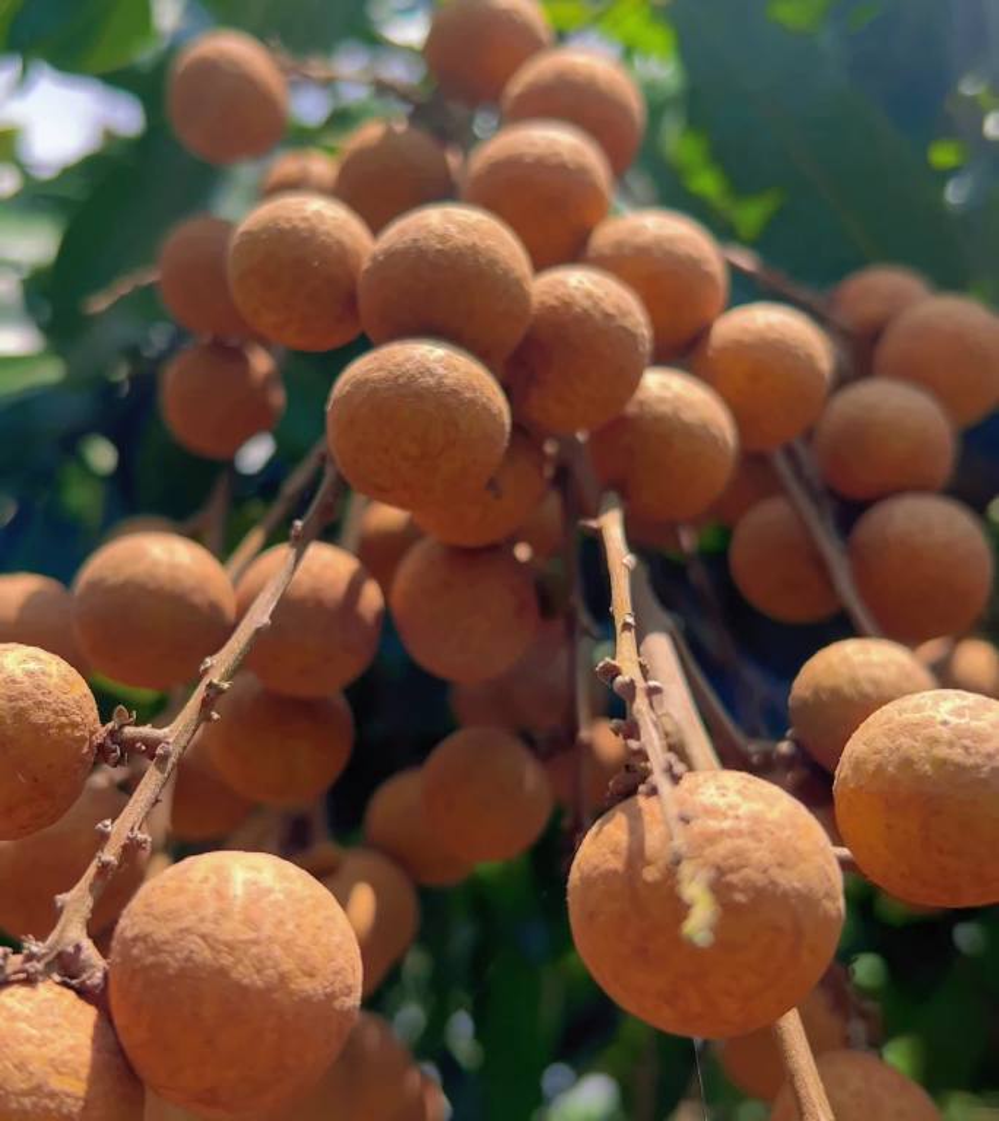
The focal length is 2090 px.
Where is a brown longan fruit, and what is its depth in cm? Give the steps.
Pixel: (747, 896)
Edge pixels: (574, 937), (840, 876)
Size in the image = √((840 − 574)² + (937 − 876)²) = 273 px
Real size ≈ 2.5 cm
Depth = focal length × real size / size in the image = 2090 × 2.5 / 273 = 19.1 cm
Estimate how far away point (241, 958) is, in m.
0.19
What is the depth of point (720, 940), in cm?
18.8
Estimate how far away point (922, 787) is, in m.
0.20
